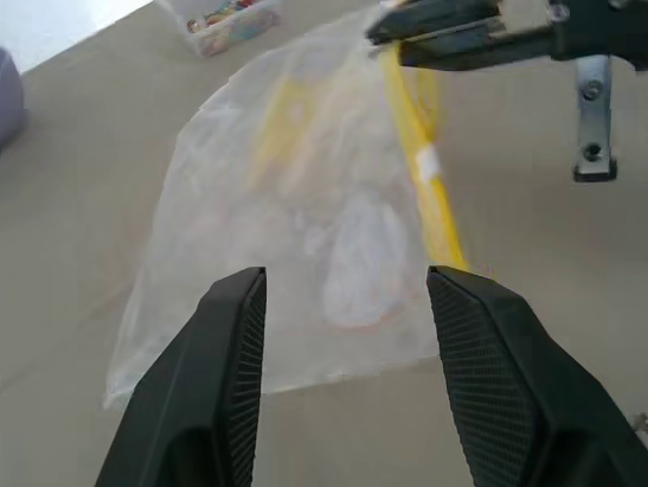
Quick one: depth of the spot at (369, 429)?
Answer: Roughly 16.9 cm.
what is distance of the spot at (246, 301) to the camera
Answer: The camera is 7.8 cm from the spot at (246, 301).
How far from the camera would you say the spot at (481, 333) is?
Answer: About 7.5 cm.
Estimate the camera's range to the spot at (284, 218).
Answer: I'd say 24.0 cm.
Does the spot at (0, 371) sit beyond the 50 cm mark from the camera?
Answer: no
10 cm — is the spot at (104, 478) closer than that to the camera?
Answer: yes
